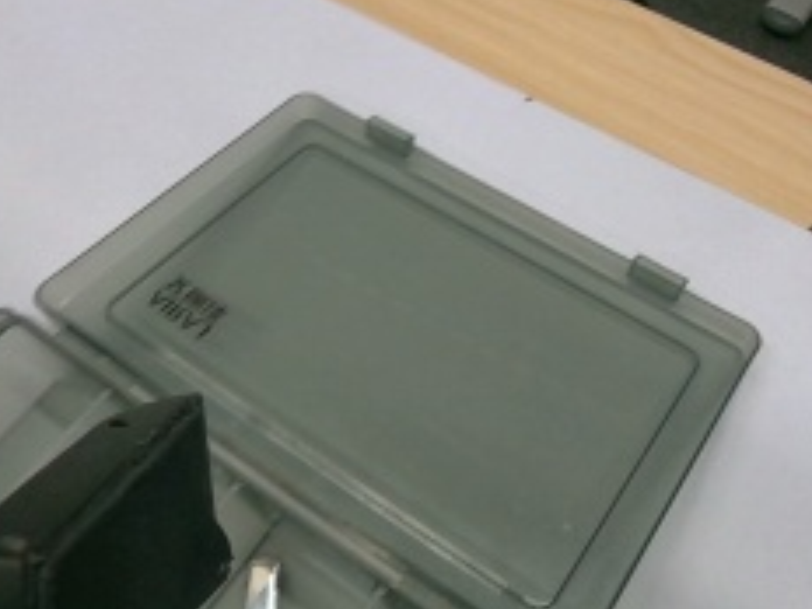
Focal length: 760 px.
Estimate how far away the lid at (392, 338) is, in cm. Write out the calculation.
Real size ≈ 21.3 cm
Edge pixels: (157, 198), (668, 504)
Apparent size = √((668 − 157)² + (504 − 198)²) = 596 px
Distance from the camera = focal length × real size ÷ apparent size = 760 × 21.3 ÷ 596 = 27.2 cm
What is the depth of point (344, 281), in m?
0.278
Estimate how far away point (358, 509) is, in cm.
24.1
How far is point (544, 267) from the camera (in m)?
0.279
